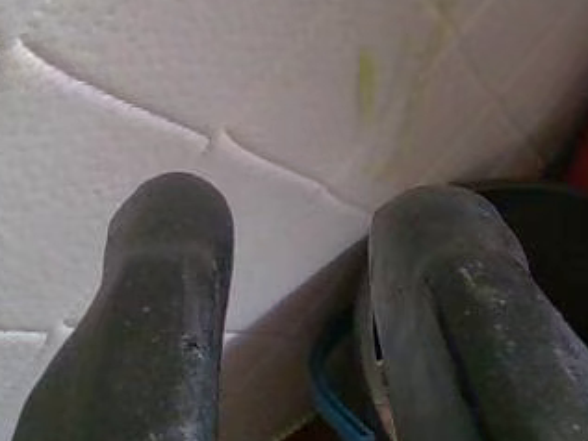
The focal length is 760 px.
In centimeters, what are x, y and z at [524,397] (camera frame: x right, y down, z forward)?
(1.8, 1.4, 6.2)

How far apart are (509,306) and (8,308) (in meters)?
0.25

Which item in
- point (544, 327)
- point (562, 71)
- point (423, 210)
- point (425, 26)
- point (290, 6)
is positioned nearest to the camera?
point (544, 327)

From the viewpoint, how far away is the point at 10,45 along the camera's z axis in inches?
8.01

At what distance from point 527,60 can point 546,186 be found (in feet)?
0.39

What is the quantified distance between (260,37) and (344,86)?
0.07 metres

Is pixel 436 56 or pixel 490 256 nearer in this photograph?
pixel 490 256

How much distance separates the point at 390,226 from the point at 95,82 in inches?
6.65

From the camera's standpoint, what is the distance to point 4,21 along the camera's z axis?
0.648 feet

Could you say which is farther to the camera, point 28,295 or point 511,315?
point 28,295

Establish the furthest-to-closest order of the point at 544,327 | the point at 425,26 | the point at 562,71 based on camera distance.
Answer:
the point at 562,71 → the point at 425,26 → the point at 544,327

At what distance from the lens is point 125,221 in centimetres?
9.1

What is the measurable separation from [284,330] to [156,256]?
417 millimetres

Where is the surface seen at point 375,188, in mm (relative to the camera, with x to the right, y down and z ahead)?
(45, -18, 433)

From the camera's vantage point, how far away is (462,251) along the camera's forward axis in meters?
0.08

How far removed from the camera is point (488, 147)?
0.50 m

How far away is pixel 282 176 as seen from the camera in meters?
0.36

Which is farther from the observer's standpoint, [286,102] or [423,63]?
[423,63]

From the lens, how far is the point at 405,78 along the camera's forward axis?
0.38m

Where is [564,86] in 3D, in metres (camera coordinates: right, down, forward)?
(0.183, -0.091, 0.519)

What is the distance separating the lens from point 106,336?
65 millimetres

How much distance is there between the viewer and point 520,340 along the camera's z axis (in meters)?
0.07

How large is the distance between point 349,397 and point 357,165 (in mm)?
165
